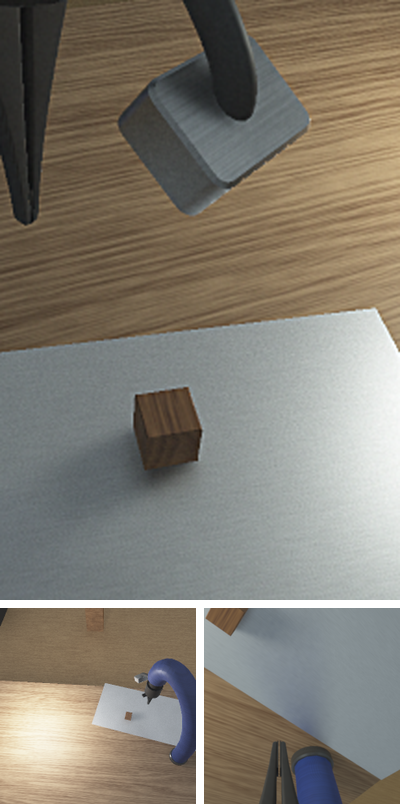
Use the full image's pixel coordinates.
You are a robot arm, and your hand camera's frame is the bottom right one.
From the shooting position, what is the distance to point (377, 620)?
0.276 meters

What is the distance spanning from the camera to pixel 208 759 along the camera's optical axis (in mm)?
393

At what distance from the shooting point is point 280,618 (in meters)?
0.256

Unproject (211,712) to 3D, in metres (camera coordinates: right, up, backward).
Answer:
(-0.162, -0.012, -0.327)

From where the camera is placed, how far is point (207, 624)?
0.246 meters

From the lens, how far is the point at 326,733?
15.21 inches

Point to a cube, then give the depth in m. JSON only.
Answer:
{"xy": [226, 612], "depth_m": 0.212}

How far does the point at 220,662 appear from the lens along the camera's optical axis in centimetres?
27.7

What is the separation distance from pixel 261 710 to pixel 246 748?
10.3cm

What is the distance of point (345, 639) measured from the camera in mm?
285

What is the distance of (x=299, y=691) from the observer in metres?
0.325

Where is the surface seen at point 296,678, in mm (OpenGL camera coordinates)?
(-9, 45, -309)
